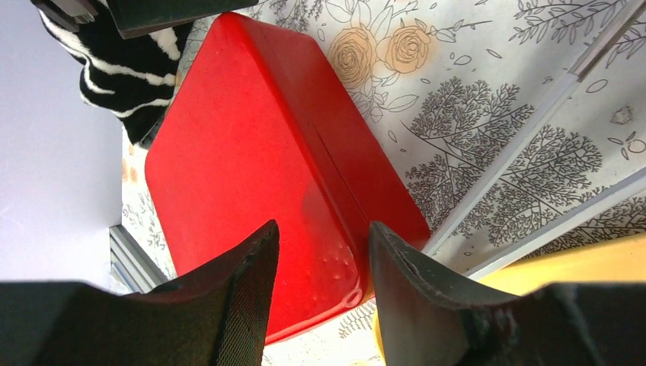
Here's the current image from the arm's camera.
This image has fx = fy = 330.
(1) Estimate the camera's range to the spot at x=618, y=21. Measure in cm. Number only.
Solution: 13.3
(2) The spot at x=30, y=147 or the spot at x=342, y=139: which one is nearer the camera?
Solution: spot at x=342, y=139
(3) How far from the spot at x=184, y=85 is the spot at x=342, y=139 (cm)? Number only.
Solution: 12.6
